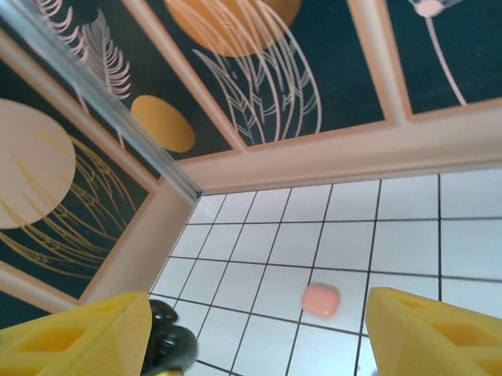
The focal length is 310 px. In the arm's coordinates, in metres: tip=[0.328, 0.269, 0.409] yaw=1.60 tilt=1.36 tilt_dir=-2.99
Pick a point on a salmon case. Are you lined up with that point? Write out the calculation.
Salmon case: at (320, 298)
Spot straight below the gripper: below the image
Error right in the image ~ -0.093 m
Error up in the image ~ 0.216 m
Image right, in the arm's axes = (cos(yaw), sin(yaw)) = (cos(1.60), sin(1.60)) = (-0.029, 1.000)
Image up, in the arm's axes = (-sin(yaw), cos(yaw)) = (-1.000, -0.029)
Move = error right * image right + error up * image up = -0.093 * (-0.029, 1.000) + 0.216 * (-1.000, -0.029) = (-0.213, -0.099) m
Goal = tip + move = (0.328, 0.269) + (-0.213, -0.099) = (0.115, 0.170) m
Length of the move = sqrt((-0.213)**2 + (-0.099)**2) = 0.235 m
Lined up (within 0.02 m)? 0.235 >= 0.02, so no
